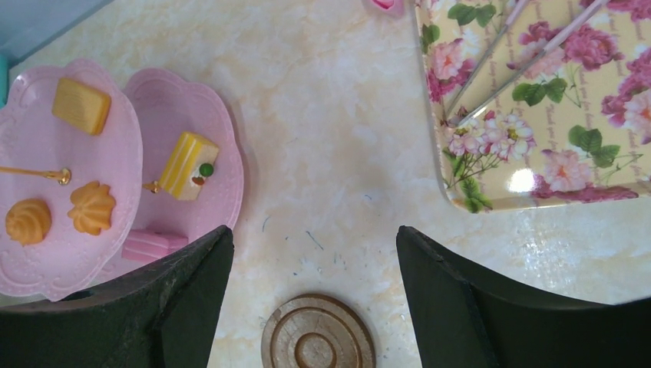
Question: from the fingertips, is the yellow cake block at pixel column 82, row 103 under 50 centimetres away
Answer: yes

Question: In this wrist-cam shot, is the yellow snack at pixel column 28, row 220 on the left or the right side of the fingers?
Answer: left

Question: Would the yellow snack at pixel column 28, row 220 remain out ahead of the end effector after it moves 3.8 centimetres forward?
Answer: yes

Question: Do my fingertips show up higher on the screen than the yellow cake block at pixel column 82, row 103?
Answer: no

